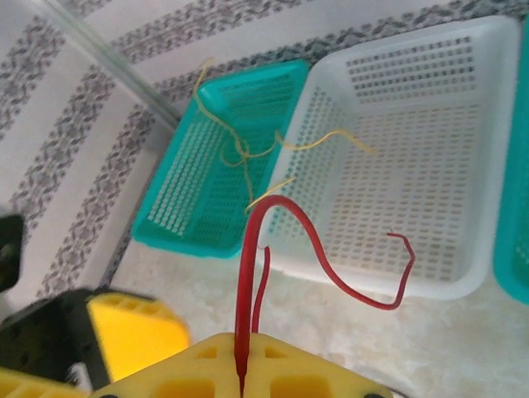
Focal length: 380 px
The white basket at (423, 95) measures 26.9 cm across.
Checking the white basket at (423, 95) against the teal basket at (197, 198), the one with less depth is the white basket.
